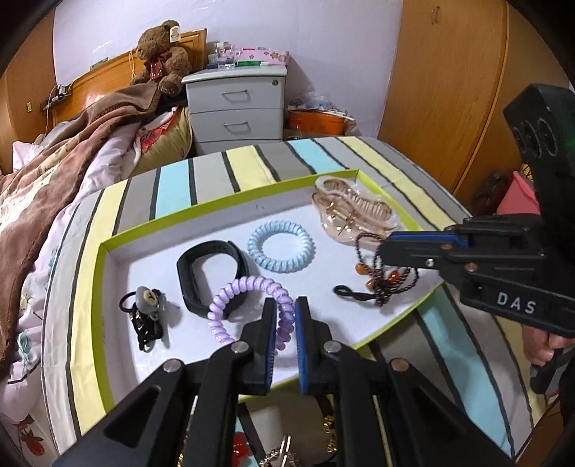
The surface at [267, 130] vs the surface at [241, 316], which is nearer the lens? the surface at [241, 316]
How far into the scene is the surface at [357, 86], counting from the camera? around 100 cm
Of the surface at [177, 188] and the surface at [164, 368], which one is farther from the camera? the surface at [177, 188]
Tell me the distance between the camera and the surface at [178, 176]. around 27 cm
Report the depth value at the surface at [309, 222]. around 22 cm
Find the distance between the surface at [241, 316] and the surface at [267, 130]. around 85 cm
